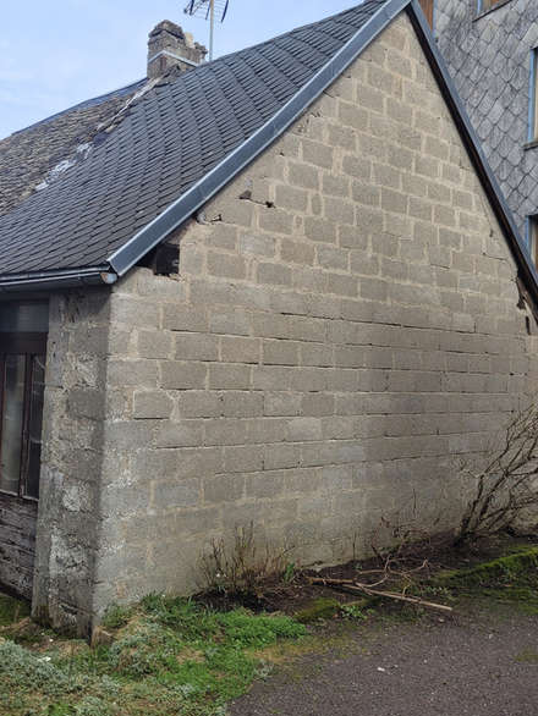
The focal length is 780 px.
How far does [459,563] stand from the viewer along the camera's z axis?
730cm

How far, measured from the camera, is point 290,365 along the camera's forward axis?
622 centimetres

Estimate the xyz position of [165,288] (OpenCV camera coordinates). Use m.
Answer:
(-0.71, -0.48, 5.36)

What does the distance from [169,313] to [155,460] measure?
1007mm

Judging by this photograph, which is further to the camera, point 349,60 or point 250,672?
point 349,60

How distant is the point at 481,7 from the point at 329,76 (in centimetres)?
805

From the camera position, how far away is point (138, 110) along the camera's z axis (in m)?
9.49

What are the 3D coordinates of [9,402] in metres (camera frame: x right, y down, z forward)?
(-2.24, 0.38, 6.70)

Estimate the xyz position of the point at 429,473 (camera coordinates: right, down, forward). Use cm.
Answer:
(153, 110, 756)

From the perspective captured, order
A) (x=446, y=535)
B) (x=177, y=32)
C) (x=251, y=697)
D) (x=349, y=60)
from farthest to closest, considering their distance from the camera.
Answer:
1. (x=177, y=32)
2. (x=446, y=535)
3. (x=349, y=60)
4. (x=251, y=697)

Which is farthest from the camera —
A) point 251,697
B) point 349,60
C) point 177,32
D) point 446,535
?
point 177,32

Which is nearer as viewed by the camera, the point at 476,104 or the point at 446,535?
the point at 446,535

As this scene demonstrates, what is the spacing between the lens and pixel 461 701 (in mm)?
4548

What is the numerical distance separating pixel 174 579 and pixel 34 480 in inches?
63.7

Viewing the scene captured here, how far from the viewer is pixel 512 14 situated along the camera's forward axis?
40.4 feet

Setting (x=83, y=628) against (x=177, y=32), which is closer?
(x=83, y=628)

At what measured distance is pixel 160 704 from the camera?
13.7 feet

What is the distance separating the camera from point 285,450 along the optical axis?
244 inches

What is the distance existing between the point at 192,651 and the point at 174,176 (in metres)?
3.36

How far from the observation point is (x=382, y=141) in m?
7.01

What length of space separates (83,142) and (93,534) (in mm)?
6034

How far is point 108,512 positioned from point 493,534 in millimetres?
4857

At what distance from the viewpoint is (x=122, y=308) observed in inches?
201
